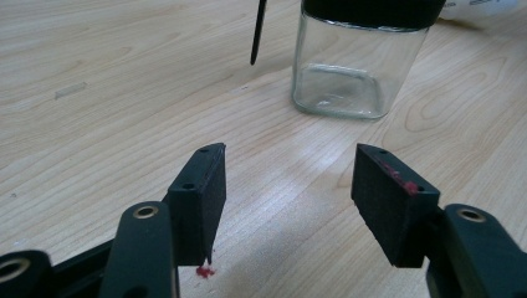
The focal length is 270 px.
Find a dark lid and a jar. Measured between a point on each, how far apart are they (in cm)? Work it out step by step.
Dark lid: at (374, 14), depth ≈ 13.6 cm
Jar: at (361, 36), depth ≈ 14.8 cm
Difference in the image plane ≈ 0.7 cm
Depth difference = 14.8 - 13.6 = 1.2 cm
Straight-line distance = sqrt(difference in the image plane^2 + depth difference^2) = sqrt(0.7^2 + 1.2^2) = 1.4 cm
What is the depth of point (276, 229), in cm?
13.5
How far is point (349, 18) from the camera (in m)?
0.139
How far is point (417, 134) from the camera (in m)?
0.185
